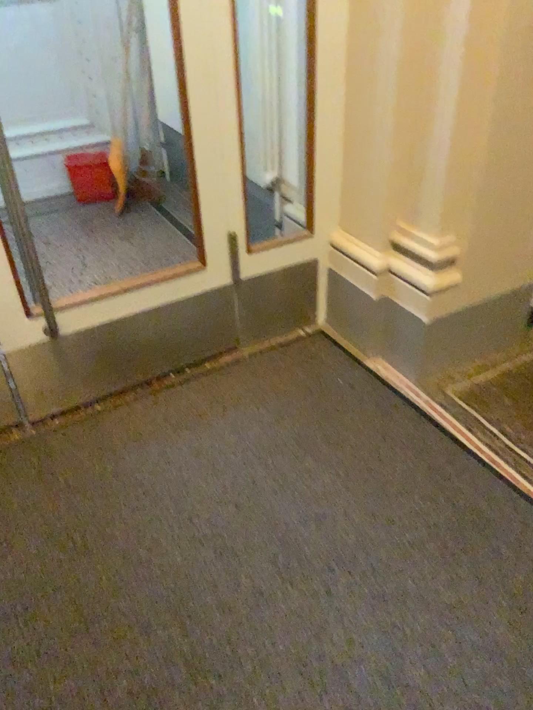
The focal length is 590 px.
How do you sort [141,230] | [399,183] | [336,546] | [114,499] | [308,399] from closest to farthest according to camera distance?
[336,546] → [114,499] → [399,183] → [308,399] → [141,230]

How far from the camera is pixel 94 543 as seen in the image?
166cm

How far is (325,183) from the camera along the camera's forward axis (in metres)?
2.21

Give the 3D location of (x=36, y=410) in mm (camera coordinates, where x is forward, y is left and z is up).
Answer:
(2041, 793, -219)

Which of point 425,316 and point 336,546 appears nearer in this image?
point 336,546

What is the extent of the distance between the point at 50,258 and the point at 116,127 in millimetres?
1359

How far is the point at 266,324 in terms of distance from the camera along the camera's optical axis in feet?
7.99

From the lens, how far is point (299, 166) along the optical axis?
270 centimetres

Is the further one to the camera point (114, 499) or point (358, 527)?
point (114, 499)

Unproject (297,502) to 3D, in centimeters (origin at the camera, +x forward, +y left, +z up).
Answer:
(175, -9, -46)

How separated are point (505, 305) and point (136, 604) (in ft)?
5.36

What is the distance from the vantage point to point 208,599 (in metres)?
1.51

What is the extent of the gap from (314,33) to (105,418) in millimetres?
1500

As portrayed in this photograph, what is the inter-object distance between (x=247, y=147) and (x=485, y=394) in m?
1.51

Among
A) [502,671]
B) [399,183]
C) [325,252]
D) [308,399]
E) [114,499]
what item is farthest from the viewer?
[325,252]

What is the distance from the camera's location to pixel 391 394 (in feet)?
7.05

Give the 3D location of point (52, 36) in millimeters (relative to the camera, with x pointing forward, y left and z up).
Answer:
(3561, 1283, 1880)

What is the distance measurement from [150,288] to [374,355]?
0.90 meters

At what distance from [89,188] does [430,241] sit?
2.43 meters

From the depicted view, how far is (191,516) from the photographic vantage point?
172cm

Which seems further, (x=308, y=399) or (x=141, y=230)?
(x=141, y=230)

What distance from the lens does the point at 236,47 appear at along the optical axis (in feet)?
8.09

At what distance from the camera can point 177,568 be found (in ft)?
5.20
